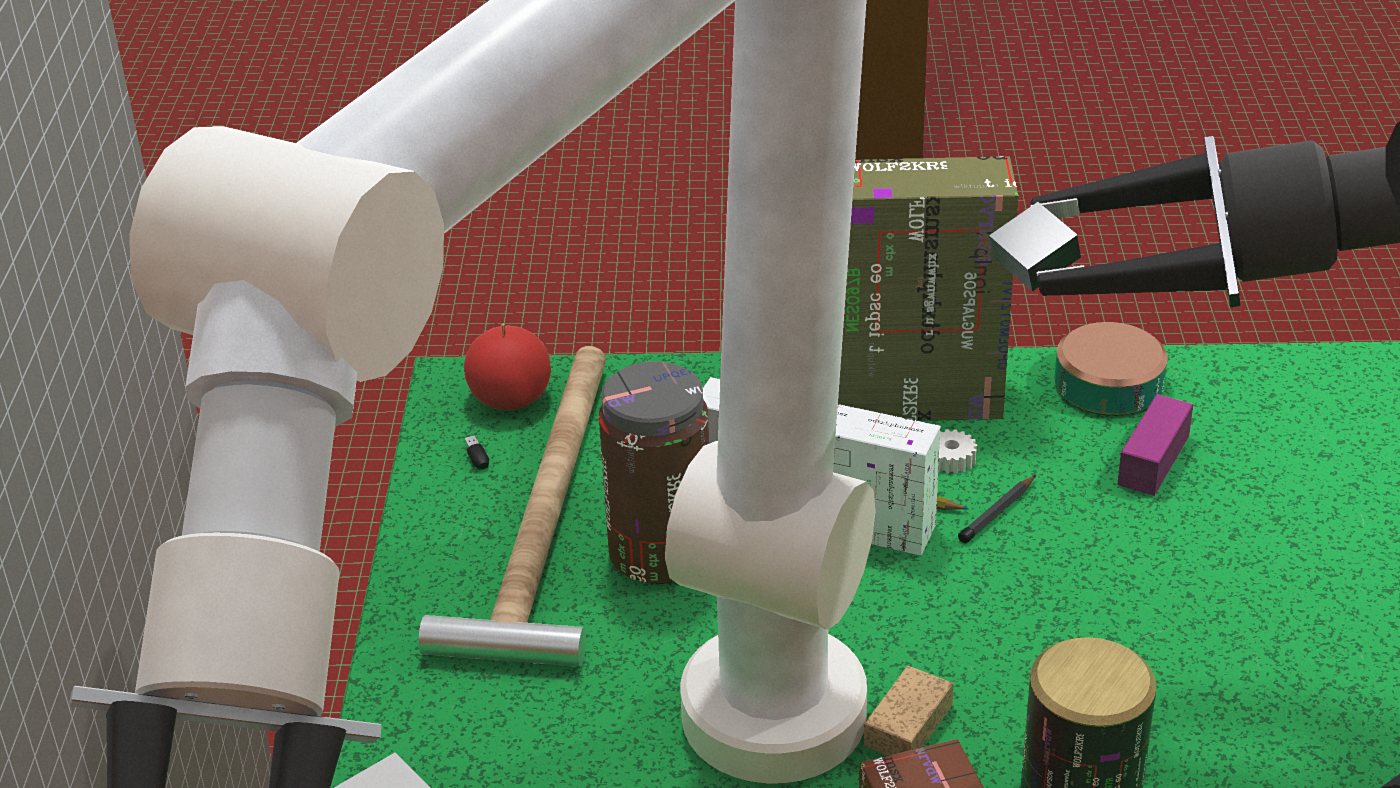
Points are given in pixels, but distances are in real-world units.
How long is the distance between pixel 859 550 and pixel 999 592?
0.718ft

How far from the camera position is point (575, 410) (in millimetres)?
1627

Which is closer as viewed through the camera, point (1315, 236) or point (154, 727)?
point (154, 727)

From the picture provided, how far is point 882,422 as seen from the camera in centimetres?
149.1

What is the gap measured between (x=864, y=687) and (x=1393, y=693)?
0.350 metres

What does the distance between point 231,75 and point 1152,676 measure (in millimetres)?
2762

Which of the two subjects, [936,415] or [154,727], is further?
[936,415]

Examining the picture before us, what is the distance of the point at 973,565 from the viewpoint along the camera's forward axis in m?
1.506

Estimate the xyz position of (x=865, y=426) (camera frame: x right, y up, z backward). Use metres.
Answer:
(0.116, -0.023, -1.488)

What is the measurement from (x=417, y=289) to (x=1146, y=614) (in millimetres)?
714

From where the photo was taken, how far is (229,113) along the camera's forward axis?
358.5 centimetres

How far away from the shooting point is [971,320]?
1.586 m

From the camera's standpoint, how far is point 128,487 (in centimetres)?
158.9

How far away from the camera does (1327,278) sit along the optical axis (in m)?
3.085

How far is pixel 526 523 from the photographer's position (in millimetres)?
1521

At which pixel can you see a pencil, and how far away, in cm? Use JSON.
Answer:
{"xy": [994, 510], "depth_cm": 154.1}

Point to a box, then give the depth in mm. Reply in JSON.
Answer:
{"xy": [908, 712], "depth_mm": 1362}

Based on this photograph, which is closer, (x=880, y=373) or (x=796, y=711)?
(x=796, y=711)

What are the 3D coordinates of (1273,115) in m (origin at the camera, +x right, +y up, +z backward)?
(0.939, 0.456, -3.471)
